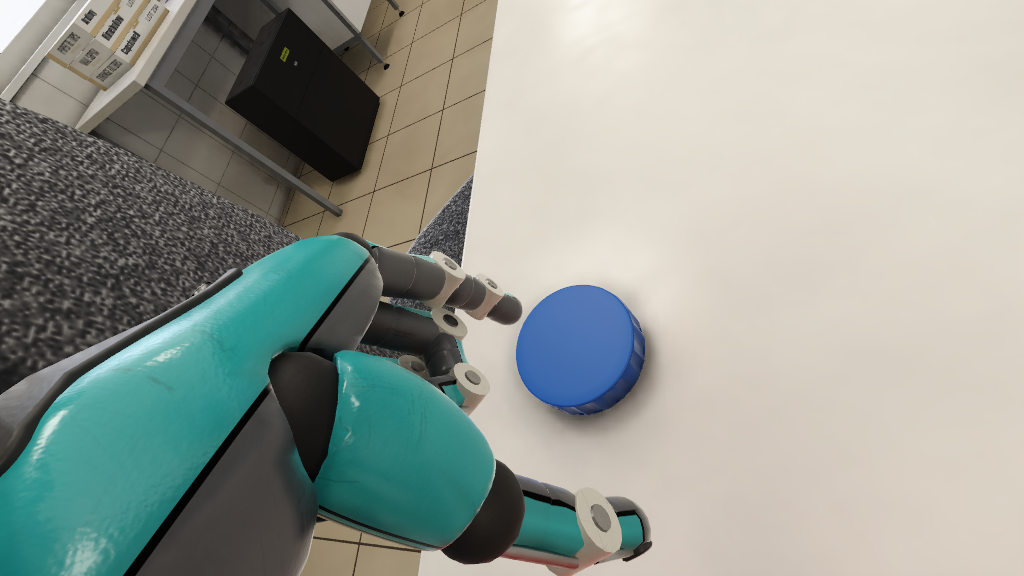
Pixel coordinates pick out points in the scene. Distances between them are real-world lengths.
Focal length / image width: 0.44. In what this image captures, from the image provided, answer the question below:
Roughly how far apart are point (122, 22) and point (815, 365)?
2235mm

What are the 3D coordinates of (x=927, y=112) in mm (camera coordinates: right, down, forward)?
(175, -74, 196)

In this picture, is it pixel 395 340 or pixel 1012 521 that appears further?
pixel 1012 521

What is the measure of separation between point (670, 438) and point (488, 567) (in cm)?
10.2

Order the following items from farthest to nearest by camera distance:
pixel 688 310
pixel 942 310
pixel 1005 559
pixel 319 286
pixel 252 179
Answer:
pixel 252 179
pixel 688 310
pixel 942 310
pixel 1005 559
pixel 319 286

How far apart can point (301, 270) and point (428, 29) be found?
2.778 meters

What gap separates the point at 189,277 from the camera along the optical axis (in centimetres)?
39.6

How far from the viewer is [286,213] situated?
240.7cm

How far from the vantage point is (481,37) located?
212.3 cm

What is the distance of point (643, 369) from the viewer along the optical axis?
0.213 meters

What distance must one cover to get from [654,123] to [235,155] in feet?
8.254

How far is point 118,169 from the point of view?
0.451 meters

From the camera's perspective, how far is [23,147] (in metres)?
0.376

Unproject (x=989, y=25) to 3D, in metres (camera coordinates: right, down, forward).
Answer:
(0.203, -0.112, 0.198)

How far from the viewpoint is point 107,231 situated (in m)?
0.368

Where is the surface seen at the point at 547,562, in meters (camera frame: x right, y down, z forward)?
(0.006, 0.043, 0.072)

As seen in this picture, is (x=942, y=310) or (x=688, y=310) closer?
(x=942, y=310)

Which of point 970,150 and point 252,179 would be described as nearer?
point 970,150

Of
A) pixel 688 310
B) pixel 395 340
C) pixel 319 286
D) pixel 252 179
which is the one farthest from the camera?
pixel 252 179

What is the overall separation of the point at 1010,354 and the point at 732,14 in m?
0.225

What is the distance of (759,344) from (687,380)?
0.032 m

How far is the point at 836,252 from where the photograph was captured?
0.629 ft

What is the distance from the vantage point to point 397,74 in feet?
7.938
